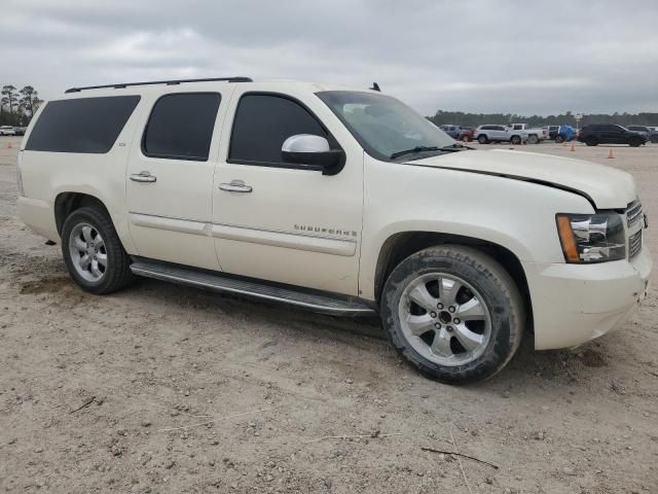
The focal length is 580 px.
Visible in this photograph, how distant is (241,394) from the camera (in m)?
3.42

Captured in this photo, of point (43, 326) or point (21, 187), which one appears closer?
point (43, 326)

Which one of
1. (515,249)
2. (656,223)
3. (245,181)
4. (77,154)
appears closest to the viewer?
(515,249)

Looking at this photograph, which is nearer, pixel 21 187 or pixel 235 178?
pixel 235 178

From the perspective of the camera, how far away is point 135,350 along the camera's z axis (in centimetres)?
408

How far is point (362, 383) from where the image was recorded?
3.57m

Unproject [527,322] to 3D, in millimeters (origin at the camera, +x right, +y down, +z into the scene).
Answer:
(1191, 452, 3486)

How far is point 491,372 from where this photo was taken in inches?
133

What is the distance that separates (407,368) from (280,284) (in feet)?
3.62

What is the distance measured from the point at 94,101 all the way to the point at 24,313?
1943mm

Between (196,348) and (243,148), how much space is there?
1.46m

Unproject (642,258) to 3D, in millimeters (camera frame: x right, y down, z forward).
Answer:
(1921, 73, 3574)

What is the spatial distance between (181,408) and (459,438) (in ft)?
5.00

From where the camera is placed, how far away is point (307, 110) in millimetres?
3977

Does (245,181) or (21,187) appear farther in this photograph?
(21,187)

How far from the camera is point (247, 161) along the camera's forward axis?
415 cm

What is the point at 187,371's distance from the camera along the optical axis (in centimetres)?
375

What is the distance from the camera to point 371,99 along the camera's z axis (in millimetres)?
4492

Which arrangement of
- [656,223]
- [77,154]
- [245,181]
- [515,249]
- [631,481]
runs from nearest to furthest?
[631,481] < [515,249] < [245,181] < [77,154] < [656,223]

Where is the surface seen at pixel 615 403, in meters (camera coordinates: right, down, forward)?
(1.63, 0.89, 3.32)

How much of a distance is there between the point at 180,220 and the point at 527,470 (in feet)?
9.77

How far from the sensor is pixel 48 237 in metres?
5.68

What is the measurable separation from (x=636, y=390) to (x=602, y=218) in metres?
1.11
